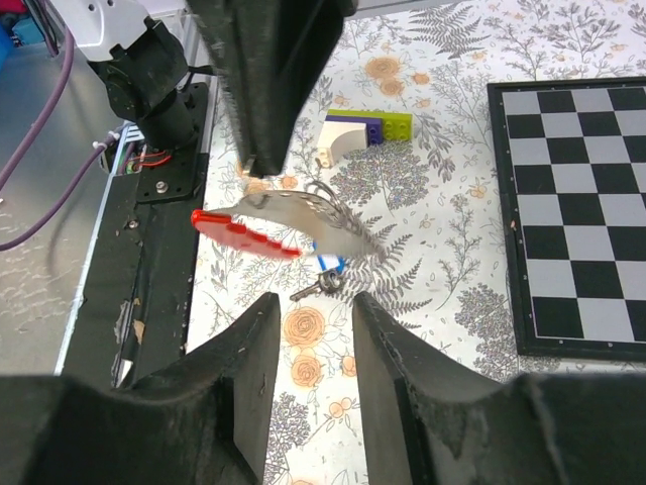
What depth does the camera see pixel x=65, y=169 at? [mm]

564 mm.

I'm wondering how far pixel x=65, y=169 is from pixel x=166, y=210. [mm]

180 mm.

Which is further into the scene, pixel x=299, y=36 or pixel x=417, y=385?

Pixel x=299, y=36.

In this picture, how far from the camera is pixel x=115, y=279? [mm]

458 mm.

How far away from the viewer does pixel x=438, y=52 sit? [mm]

575 mm.

is pixel x=166, y=210 closer than 1000 mm to the camera
Write 1 for yes and 0 for no.

1

What is the depth value of pixel x=320, y=328? [mm]

400 mm.

Tell me how far it is between pixel x=417, y=385 and pixel x=115, y=279. [mm]

453 mm.

